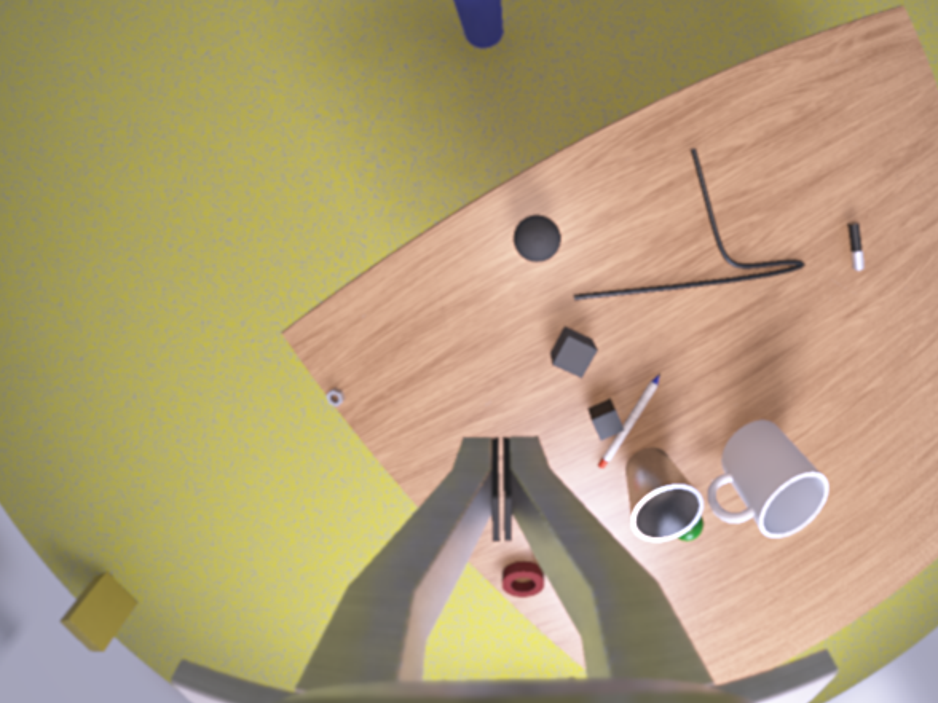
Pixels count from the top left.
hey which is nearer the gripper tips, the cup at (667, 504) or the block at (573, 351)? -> The block
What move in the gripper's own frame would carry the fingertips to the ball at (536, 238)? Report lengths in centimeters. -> Right: 3.0 centimeters, then up: 3.8 centimeters, then forward: 23.0 centimeters
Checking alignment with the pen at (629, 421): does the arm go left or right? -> Right
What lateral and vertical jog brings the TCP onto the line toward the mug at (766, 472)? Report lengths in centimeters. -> Right: 25.9 centimeters, then down: 16.6 centimeters
